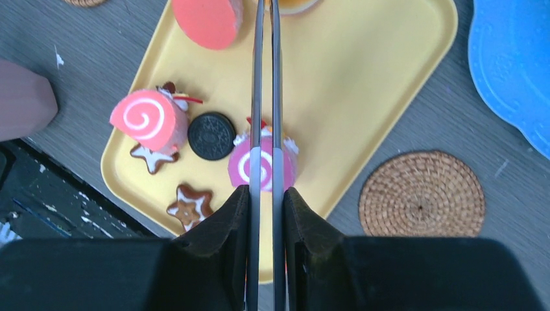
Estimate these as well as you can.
Input: Is the pink swirl roll at x=148, y=116 wider than 0.03 m in width?
[a] Yes
[b] No
Output: [a] Yes
Input: In which horizontal direction must the brown iced star cookie at x=189, y=208 be translated to be centred in the frame?
[a] right
[b] left
Output: [a] right
Input: Move the pink swirl roll at x=148, y=116, not the camera: which way, horizontally, gets it centred in the image?
[a] right
[b] left
Output: [a] right
Input: For reaching the pink swirl roll at x=148, y=116, does the brown iced star cookie at x=189, y=208 go up or down in the picture?
[a] down
[b] up
Output: [b] up
